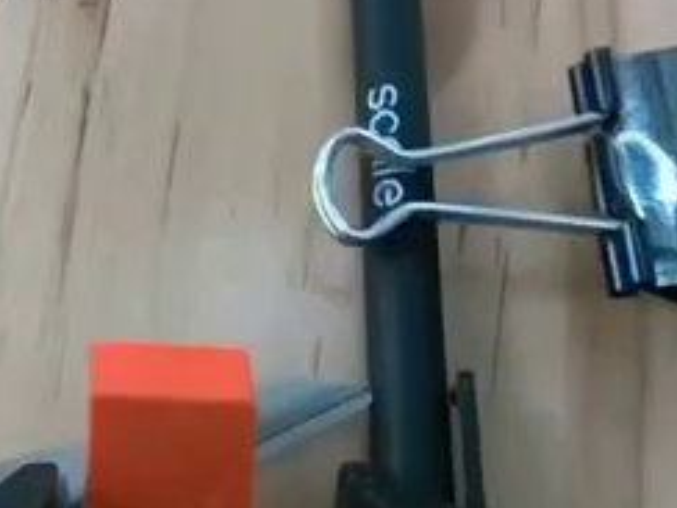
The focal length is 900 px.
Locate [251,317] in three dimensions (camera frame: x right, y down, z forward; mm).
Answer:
(-12, 9, 126)

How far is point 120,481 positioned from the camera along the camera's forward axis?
0.093 meters

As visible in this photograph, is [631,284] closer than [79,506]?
No

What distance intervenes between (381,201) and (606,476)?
0.046m

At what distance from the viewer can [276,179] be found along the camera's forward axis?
134 mm

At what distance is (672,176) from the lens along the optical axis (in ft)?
0.416

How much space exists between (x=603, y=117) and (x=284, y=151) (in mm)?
42

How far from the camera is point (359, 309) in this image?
0.423 feet

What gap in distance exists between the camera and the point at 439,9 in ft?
0.484

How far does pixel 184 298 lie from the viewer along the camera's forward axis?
126 mm

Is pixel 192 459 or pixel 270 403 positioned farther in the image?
pixel 270 403

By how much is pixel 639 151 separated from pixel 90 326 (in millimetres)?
76

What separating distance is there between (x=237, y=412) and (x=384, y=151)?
0.046 meters

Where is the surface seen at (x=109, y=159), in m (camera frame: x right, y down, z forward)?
(-0.034, -0.014, 0.132)

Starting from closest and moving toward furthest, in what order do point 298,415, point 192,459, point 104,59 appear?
point 192,459 < point 298,415 < point 104,59

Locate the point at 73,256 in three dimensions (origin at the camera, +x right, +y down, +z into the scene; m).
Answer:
(-0.038, 0.000, 0.126)

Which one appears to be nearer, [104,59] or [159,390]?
[159,390]

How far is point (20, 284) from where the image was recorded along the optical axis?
12.4 cm

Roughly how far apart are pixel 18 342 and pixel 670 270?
8.5 cm

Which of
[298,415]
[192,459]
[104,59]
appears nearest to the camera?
[192,459]

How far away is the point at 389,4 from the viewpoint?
0.138 meters

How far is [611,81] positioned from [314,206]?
0.135ft

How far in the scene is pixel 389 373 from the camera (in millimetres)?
119
